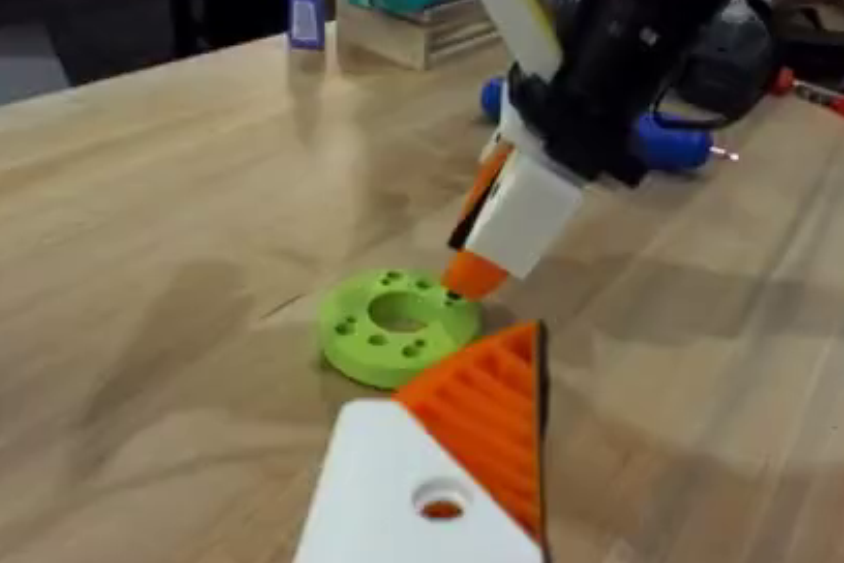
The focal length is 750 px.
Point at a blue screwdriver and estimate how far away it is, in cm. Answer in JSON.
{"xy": [675, 152], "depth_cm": 63.6}
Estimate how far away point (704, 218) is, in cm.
60.8
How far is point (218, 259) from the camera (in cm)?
45.9
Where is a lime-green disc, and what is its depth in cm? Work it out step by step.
Pixel: (396, 321)
Edges: (319, 329), (478, 329)
Size in pixels = 478 - 319 = 159 px
Real size: about 8.4 cm
Distance from the camera = focal length * real size / size in pixels = 750 * 8.4 / 159 = 39.6 cm
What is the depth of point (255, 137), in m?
0.590
